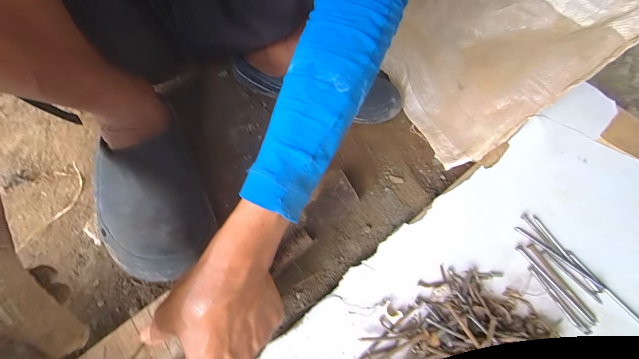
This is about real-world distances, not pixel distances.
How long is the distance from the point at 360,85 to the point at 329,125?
0.039m

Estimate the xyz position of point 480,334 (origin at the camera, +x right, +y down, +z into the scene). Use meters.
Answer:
(0.162, 0.156, 0.280)

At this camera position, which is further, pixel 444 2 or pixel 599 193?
pixel 444 2

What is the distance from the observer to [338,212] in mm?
349

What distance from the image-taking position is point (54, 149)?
0.376 meters

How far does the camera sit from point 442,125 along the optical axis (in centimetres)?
44.8

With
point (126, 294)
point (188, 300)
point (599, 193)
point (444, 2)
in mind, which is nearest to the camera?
point (188, 300)

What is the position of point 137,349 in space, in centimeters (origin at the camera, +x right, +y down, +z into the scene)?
(-16.9, 15.8, 25.8)

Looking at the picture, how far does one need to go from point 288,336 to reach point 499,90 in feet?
1.397

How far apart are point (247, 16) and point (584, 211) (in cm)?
47.2

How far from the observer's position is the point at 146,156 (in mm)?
308

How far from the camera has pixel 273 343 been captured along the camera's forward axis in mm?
284

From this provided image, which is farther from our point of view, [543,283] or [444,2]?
[444,2]

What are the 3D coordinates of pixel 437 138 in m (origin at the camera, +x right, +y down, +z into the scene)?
(0.189, -0.066, 0.445)

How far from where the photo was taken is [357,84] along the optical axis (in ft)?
0.694

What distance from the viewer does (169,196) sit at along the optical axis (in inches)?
12.24

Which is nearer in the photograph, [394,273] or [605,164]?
[394,273]

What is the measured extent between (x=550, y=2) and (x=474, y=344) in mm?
476

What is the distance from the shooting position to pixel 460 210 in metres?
0.359

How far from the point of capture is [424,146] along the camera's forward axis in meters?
0.440

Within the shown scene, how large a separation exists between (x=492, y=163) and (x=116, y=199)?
0.478 metres

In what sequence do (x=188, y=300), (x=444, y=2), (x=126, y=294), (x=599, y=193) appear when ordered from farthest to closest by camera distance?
(x=444, y=2) > (x=599, y=193) > (x=126, y=294) > (x=188, y=300)

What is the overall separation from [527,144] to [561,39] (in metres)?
0.146
